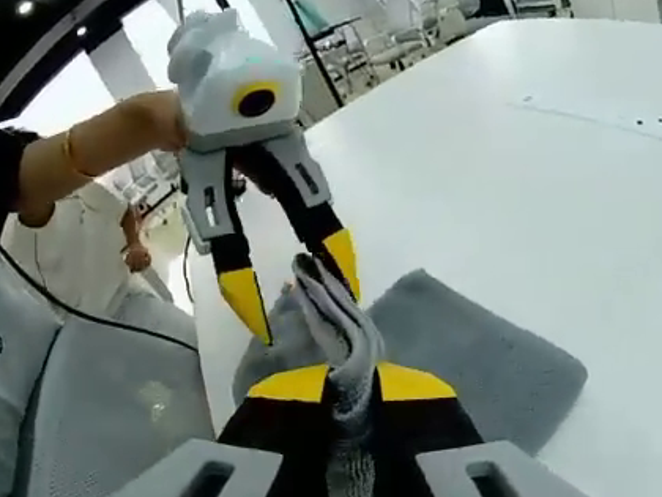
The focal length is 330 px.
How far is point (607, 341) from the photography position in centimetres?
16.5

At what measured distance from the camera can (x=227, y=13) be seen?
0.16 m

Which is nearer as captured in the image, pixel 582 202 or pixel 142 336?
pixel 582 202

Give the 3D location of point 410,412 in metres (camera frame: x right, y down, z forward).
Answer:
(0.021, 0.044, 0.080)

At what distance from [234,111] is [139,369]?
291 millimetres

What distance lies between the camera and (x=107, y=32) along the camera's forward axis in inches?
127.05

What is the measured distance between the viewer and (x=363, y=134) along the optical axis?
0.62 metres

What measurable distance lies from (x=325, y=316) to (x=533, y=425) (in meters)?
0.15

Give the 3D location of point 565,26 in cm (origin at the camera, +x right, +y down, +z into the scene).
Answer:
(64.4, -59.2, 58.7)

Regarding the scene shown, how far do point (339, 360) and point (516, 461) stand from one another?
0.272 ft

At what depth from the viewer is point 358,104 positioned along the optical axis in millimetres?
785

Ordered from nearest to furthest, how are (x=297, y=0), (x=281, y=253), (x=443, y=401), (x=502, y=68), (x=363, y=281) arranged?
(x=443, y=401) < (x=363, y=281) < (x=281, y=253) < (x=502, y=68) < (x=297, y=0)

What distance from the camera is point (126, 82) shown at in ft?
12.11

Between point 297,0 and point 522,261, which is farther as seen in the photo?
point 297,0

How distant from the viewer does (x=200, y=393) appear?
0.33m

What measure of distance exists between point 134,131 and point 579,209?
414mm

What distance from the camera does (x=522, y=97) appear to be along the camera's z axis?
43.7cm

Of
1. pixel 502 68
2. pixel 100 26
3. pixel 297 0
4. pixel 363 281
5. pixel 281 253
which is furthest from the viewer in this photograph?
pixel 100 26

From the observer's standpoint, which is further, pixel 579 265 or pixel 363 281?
pixel 363 281

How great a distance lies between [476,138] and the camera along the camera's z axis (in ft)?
1.38

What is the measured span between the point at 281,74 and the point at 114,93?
16.798ft

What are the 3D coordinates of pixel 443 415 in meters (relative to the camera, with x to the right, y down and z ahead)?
(0.029, 0.044, 0.076)

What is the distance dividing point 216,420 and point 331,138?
1.903ft
